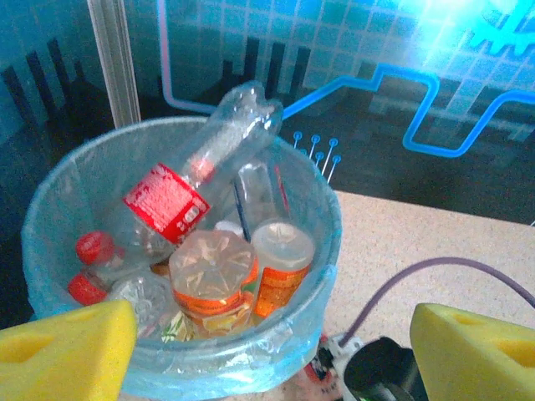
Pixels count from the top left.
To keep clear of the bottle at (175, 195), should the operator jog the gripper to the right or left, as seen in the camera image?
Right.

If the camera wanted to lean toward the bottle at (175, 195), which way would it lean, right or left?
Left.

